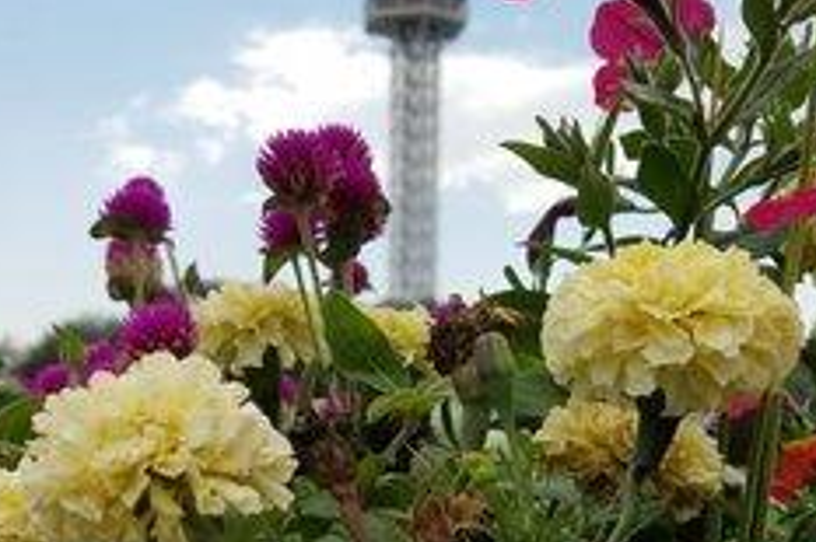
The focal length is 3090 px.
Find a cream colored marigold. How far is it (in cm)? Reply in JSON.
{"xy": [152, 463], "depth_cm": 74.3}
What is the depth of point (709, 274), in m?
0.767
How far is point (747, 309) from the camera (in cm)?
76.1
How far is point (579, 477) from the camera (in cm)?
83.3
